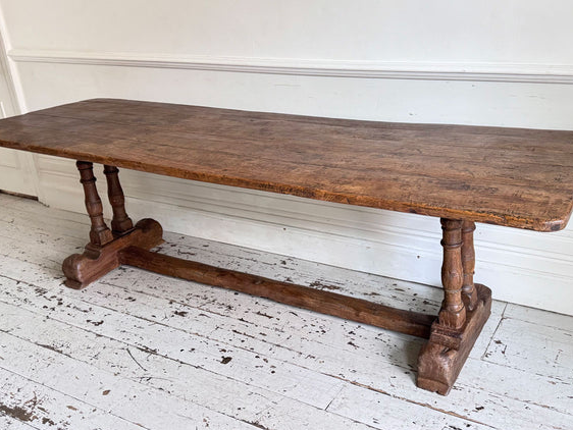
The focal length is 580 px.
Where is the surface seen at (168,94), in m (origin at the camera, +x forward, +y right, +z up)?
(2.98, -0.59, 0.61)

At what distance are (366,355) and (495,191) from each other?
0.84 meters

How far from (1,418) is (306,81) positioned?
1.74 m

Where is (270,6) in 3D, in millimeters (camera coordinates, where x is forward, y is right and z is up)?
(2528, -66, 896)

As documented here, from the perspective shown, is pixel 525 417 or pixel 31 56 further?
pixel 31 56

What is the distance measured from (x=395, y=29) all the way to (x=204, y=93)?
102 cm

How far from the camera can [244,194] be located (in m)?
2.91

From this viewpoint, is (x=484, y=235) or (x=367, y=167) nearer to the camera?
(x=367, y=167)

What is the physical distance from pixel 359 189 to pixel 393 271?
1.05 metres

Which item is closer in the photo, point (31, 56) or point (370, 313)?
point (370, 313)

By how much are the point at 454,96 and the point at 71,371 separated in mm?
1767

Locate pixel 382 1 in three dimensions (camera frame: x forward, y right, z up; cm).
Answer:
(227, 38, 83)

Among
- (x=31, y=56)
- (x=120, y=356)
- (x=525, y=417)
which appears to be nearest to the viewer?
(x=525, y=417)

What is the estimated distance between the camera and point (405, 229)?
2.50 meters

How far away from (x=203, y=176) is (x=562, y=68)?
130 cm

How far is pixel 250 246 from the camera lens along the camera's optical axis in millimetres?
2977

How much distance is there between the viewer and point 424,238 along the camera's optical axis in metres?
2.46

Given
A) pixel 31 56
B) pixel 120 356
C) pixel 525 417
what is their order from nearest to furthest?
1. pixel 525 417
2. pixel 120 356
3. pixel 31 56

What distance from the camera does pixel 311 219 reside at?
2.74 meters

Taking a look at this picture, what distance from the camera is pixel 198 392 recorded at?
1.94m

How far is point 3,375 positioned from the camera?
211 centimetres

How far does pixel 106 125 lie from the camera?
2.53 meters

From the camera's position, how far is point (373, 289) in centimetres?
251
